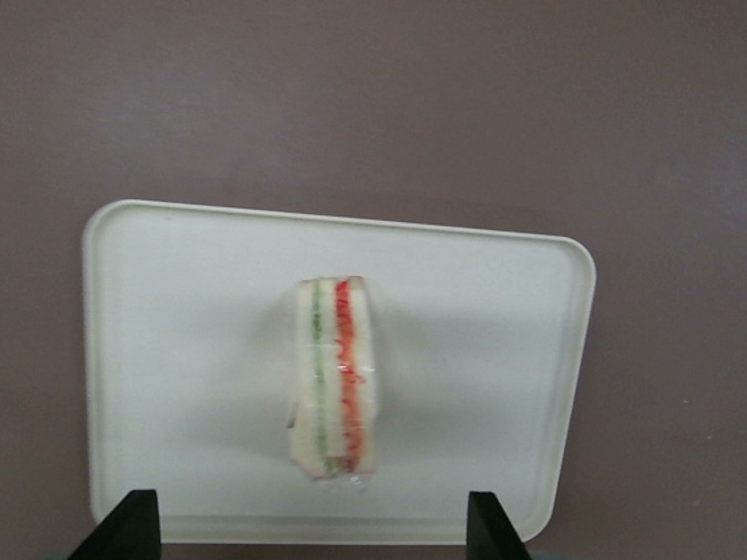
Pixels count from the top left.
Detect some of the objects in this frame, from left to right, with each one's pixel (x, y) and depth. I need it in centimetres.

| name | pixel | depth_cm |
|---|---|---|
| wrapped sandwich | [335, 411] | 33.2 |
| white plastic tray | [481, 333] | 41.6 |

